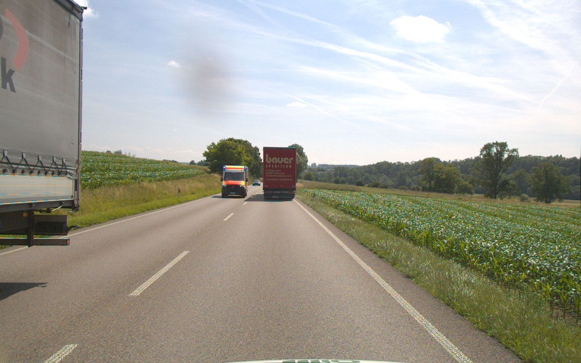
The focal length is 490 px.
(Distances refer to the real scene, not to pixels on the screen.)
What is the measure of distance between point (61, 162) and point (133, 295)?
2058mm

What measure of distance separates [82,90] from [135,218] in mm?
12043

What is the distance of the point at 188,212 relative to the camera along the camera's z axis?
2262 cm

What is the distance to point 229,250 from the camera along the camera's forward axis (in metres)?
10.6

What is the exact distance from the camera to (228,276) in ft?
25.6

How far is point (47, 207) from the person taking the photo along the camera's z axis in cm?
650

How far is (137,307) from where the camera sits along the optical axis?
5895 millimetres

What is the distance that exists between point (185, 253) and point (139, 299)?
4026mm

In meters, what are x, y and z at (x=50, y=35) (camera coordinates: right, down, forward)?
(-3.28, -1.83, 6.57)

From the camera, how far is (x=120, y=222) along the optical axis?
1718 centimetres

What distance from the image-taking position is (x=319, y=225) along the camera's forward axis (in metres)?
16.9

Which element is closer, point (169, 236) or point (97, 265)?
point (97, 265)

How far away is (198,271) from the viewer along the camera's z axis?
8236 millimetres

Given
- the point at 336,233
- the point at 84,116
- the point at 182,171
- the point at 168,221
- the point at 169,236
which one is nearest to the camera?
the point at 84,116

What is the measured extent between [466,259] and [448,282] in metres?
6.51

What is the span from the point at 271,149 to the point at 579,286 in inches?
1129

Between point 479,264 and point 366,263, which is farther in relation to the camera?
point 479,264

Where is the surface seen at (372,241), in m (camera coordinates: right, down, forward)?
(1.84, 1.43, 11.74)

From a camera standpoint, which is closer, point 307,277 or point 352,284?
point 352,284

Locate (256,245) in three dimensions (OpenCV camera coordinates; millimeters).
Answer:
(-920, 1507, 11595)

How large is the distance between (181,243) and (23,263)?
5.85 meters

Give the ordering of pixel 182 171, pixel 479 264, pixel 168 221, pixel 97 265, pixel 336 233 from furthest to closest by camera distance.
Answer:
pixel 182 171 → pixel 168 221 → pixel 336 233 → pixel 479 264 → pixel 97 265

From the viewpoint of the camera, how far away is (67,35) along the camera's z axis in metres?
7.14
